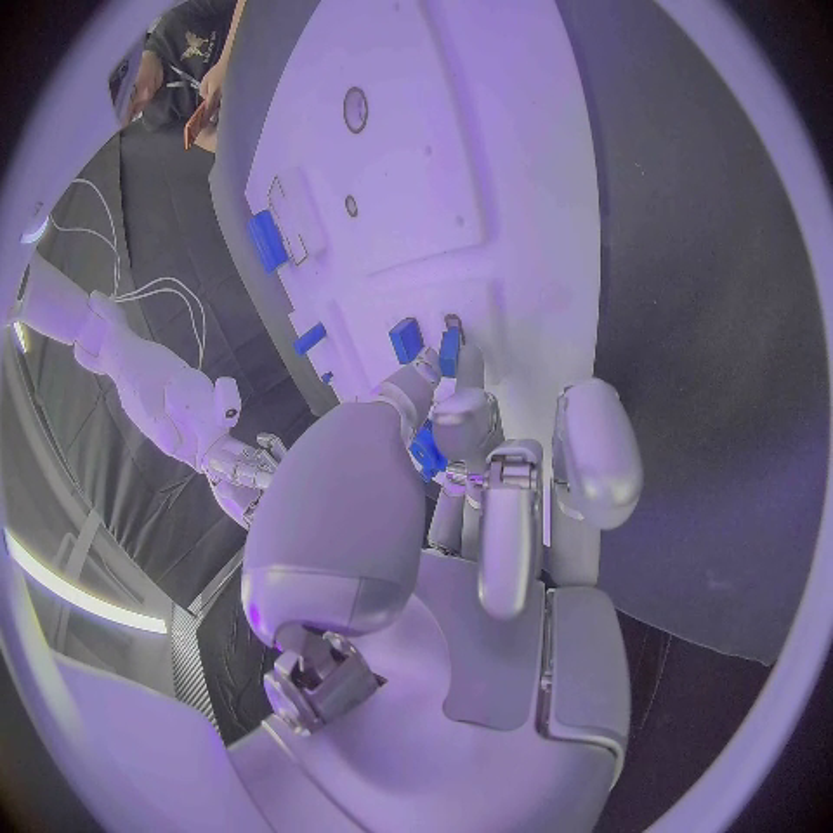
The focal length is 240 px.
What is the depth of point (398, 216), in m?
0.113
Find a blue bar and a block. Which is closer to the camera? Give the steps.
Blue bar: at (311, 341), depth ≈ 24.3 cm
Block: at (405, 341), depth ≈ 15.0 cm
Compare the depths: 15.0 < 24.3
Closer to the camera: block
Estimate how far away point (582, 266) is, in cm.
7.6
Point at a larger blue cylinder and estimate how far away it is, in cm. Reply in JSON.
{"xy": [268, 240], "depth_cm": 20.7}
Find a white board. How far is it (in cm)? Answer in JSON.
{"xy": [452, 210], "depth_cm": 9.3}
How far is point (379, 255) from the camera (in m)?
0.141
